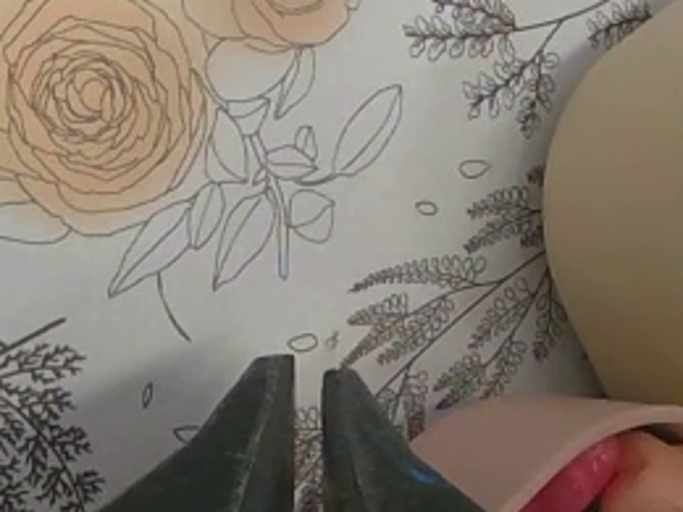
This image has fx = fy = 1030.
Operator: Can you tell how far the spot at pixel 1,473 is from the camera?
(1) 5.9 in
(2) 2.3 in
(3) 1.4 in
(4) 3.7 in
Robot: (1)
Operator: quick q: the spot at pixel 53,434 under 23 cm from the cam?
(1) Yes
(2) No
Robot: (1)
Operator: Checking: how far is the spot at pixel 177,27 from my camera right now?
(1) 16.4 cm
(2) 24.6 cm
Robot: (1)
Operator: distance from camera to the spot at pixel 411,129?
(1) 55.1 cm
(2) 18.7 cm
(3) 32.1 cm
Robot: (2)
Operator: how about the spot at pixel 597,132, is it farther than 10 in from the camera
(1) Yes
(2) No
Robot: (2)
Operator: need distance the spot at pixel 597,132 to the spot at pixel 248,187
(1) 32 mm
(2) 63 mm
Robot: (2)
